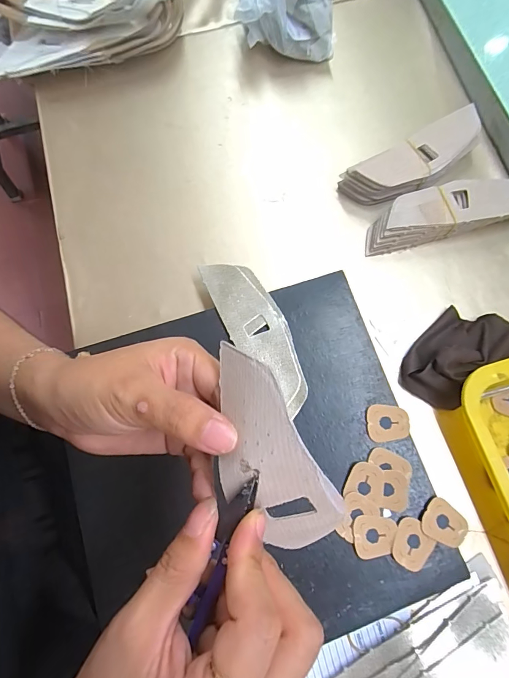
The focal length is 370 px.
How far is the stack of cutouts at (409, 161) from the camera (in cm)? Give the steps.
Edges: (338, 193), (479, 117)
Real size ~ 18.3 cm
Size in the image = sqrt((479 - 338)**2 + (193 - 117)**2) = 160 px
Depth = focal length * real size / size in the image = 370 * 18.3 / 160 = 42.3 cm
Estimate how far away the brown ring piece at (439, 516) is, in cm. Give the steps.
Edges: (424, 511), (465, 537)
Real size ~ 4.2 cm
Size in the image = sqrt((465 - 424)**2 + (537 - 511)**2) = 49 px
Depth = focal length * real size / size in the image = 370 * 4.2 / 49 = 31.7 cm
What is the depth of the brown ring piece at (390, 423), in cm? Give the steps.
Edges: (366, 423), (409, 424)
Real size ~ 4.0 cm
Size in the image = sqrt((409 - 366)**2 + (424 - 423)**2) = 43 px
Depth = focal length * real size / size in the image = 370 * 4.0 / 43 = 34.4 cm
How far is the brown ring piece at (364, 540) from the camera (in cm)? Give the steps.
Edges: (368, 514), (368, 560)
Real size ~ 3.9 cm
Size in the image = 560 - 514 = 46 px
Depth = focal length * real size / size in the image = 370 * 3.9 / 46 = 31.4 cm
